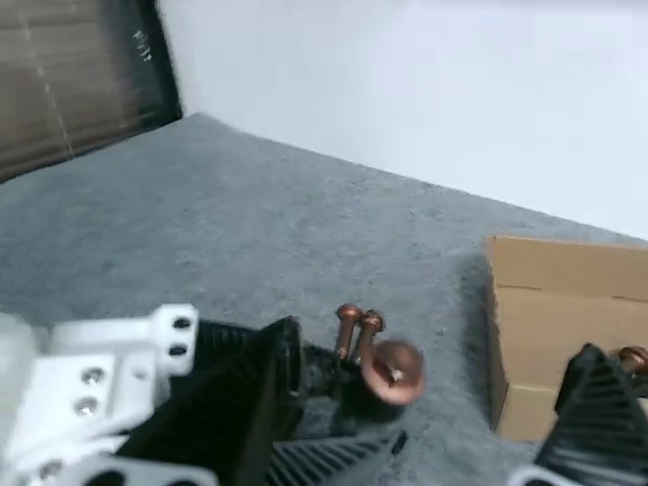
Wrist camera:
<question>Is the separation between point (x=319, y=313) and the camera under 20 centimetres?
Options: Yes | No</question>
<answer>No</answer>
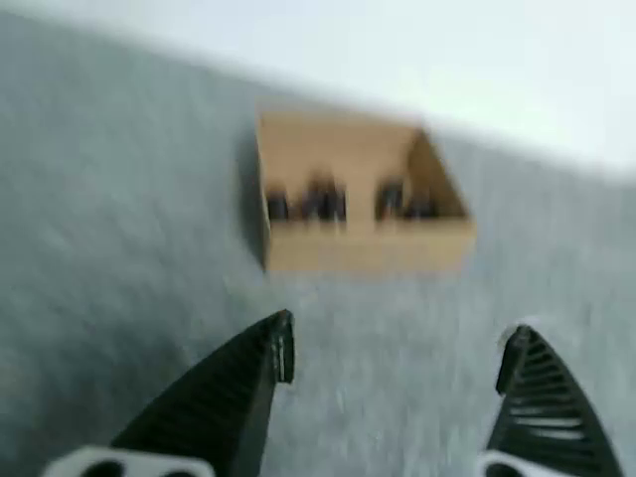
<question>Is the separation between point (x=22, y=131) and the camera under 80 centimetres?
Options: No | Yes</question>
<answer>Yes</answer>
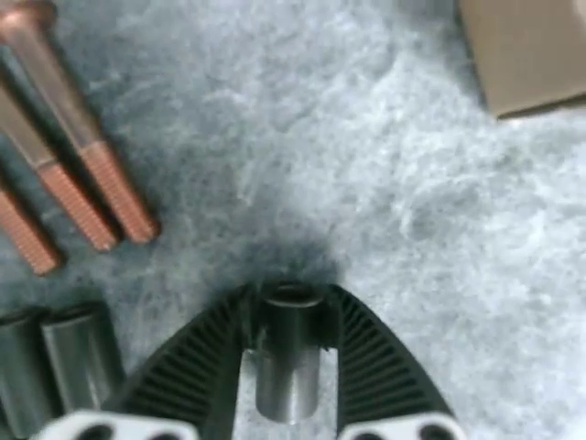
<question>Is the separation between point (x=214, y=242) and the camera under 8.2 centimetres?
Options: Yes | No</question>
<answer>No</answer>
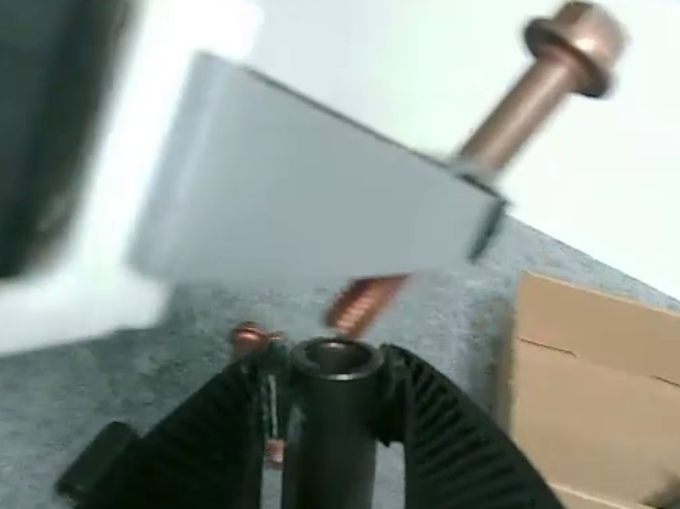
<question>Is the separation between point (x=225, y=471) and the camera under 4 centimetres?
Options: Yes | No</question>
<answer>No</answer>
